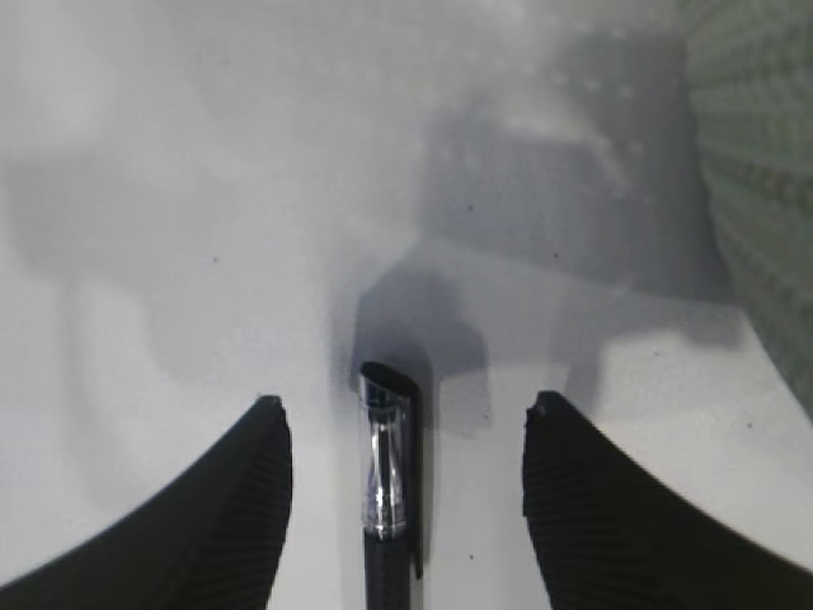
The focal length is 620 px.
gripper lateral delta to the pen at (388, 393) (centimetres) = left 0.3
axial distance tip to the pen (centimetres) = 0.9
